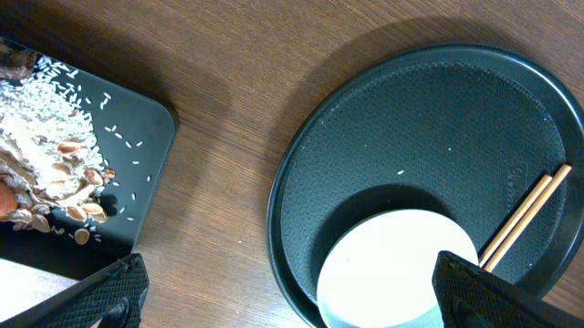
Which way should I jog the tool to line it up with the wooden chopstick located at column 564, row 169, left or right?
Right!
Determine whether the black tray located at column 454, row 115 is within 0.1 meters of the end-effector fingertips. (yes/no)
No.
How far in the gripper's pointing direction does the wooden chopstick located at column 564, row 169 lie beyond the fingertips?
Still 225 millimeters.
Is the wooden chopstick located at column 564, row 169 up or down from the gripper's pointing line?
Move down.
